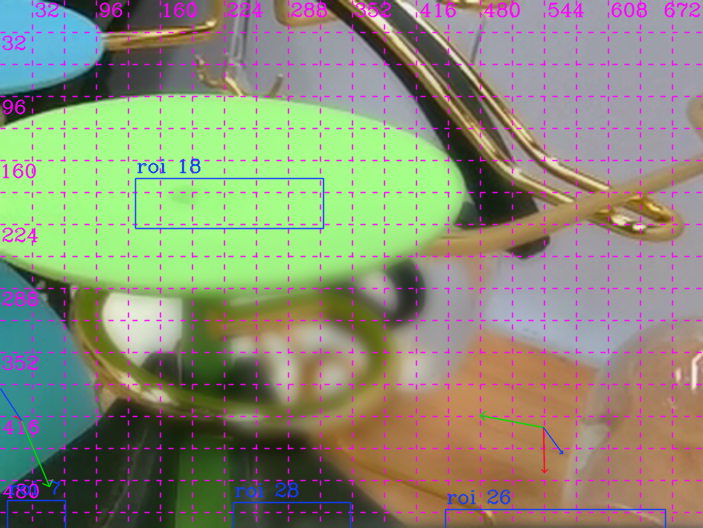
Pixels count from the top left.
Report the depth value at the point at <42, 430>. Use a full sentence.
The point at <42, 430> appears at a camera distance of 206 millimetres.
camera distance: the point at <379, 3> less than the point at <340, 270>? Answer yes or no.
no
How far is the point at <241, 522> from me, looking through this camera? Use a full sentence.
The estimated depth of the point at <241, 522> from the camera is 78 millimetres.
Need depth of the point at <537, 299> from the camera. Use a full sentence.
The camera is separated from the point at <537, 299> by 638 millimetres.
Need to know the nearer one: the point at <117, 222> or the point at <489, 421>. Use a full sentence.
Of the point at <117, 222> and the point at <489, 421>, the camera is closer to the point at <117, 222>.
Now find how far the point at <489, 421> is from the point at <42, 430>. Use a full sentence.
A string stretched from the point at <42, 430> to the point at <489, 421> would measure 363 millimetres.
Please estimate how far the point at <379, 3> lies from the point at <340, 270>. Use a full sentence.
The point at <340, 270> lies at a distance from the point at <379, 3> of about 129 millimetres.
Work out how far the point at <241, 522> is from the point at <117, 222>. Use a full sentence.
distance from the point at <241, 522> to the point at <117, 222> is roughly 44 millimetres
